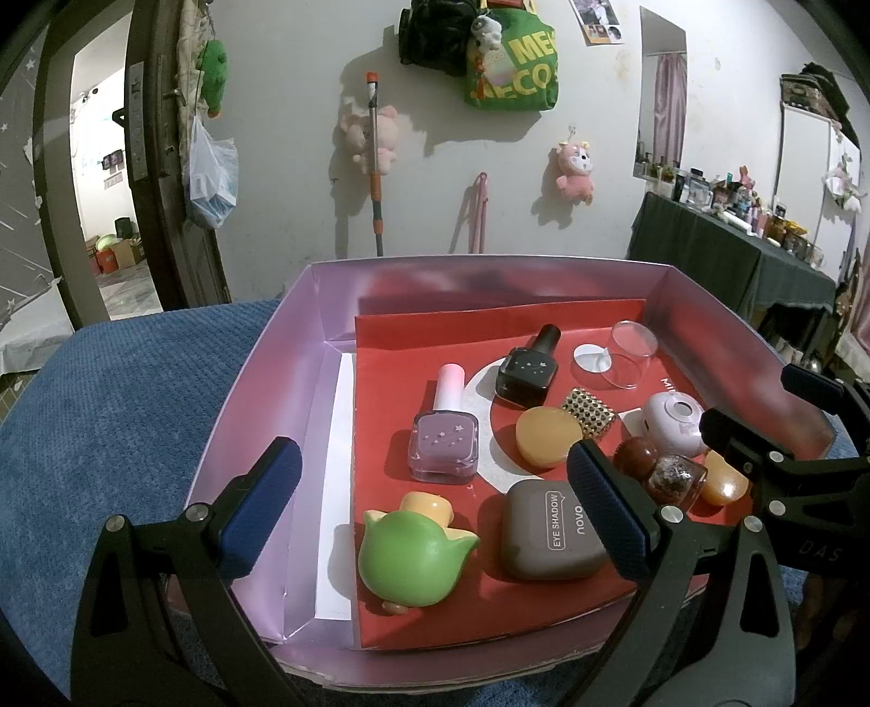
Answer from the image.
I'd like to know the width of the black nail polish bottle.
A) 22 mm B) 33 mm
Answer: B
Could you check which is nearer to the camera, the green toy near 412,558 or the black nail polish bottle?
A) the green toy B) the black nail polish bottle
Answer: A
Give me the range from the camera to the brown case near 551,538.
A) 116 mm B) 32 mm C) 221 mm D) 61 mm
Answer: A
